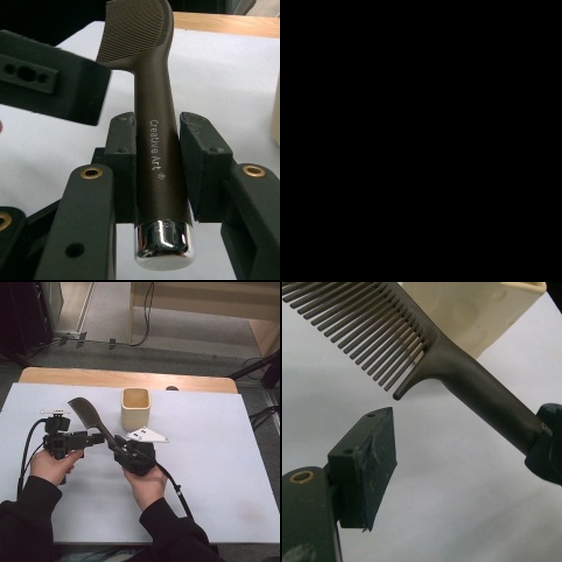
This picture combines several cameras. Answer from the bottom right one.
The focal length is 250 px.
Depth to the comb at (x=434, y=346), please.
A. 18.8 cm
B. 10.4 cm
B
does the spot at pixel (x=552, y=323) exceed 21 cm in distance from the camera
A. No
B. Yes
B
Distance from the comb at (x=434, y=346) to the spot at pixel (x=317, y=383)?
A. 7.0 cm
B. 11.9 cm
B
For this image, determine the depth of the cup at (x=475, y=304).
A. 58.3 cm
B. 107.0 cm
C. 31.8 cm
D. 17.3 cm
D
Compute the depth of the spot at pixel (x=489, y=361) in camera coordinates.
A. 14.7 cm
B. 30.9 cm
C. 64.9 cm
B
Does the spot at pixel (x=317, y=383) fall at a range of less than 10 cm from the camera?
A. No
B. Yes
A
